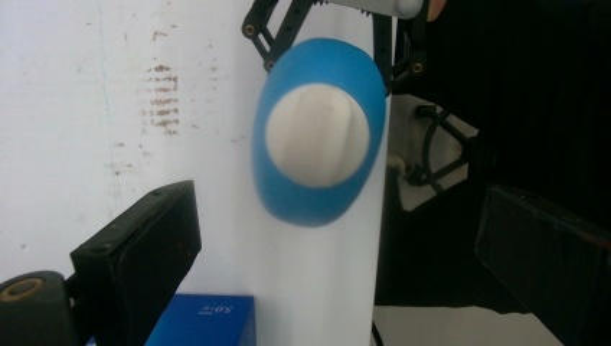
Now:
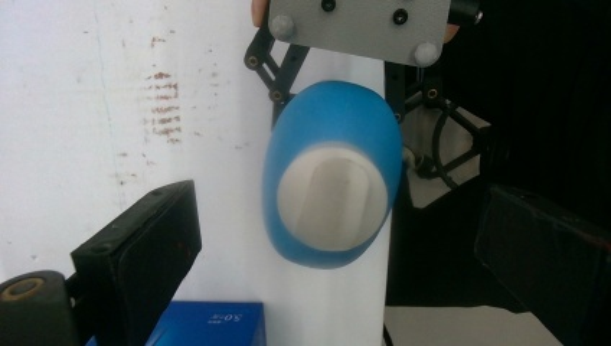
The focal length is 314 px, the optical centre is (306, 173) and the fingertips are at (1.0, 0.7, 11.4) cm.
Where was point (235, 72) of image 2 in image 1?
[234, 67]
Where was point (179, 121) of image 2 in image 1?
[177, 113]
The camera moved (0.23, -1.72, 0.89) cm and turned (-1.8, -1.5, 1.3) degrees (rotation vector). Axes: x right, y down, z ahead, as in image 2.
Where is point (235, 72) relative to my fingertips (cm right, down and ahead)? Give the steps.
In image 1: (234, 67)
Lens distortion: small
With the camera's turn undone = (234, 67) rotated by (1.8, 1.5, -1.3) degrees = (239, 58)
Shift in y = 58 - 72 = -14 px
Pixels from centre = 58 - 173 = -115 px
Depth = (focal length · move down - pixels from centre · move ahead) / shift = (314 · (-1.72) - (-115) · 0.89) / (-14) = (-540.08 - (-102.35)) / (-14) = -437.73 / (-14) = 31.3 cm
Right of the camera = (x - centre x) · depth / focal length = (235 - 306) · 31.3 / 314 = -7.1 cm
Down from the camera = (y - centre y) · depth / focal length = (72 - 173) · 31.3 / 314 = -10.1 cm
Offset = (right, down, depth) - fingertips = (-7.1, -10.1, 31.3) - (1.0, 0.7, 11.4) = (-8.1, -10.8, 19.9) cm
Between the fingers? no
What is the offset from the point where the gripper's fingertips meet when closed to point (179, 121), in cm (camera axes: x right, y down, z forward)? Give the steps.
In image 1: (177, 113)
Lens distortion: small
With the camera's turn undone = (177, 113) rotated by (1.8, 1.5, -1.3) degrees = (184, 106)
Shift in y = 106 - 121 = -15 px
Pixels from centre = 106 - 173 = -67 px
Depth = (focal length · move down - pixels from centre · move ahead) / shift = (314 · (-1.72) - (-67) · 0.89) / (-15) = (-540.08 - (-59.63)) / (-15) = -480.45 / (-15) = 32.0 cm
Right of the camera = (x - centre x) · depth / focal length = (179 - 306) · 32.0 / 314 = -12.9 cm
Down from the camera = (y - centre y) · depth / focal length = (121 - 173) · 32.0 / 314 = -5.3 cm
Offset = (right, down, depth) - fingertips = (-12.9, -5.3, 32.0) - (1.0, 0.7, 11.4) = (-13.9, -6.0, 20.6) cm
Between the fingers? no
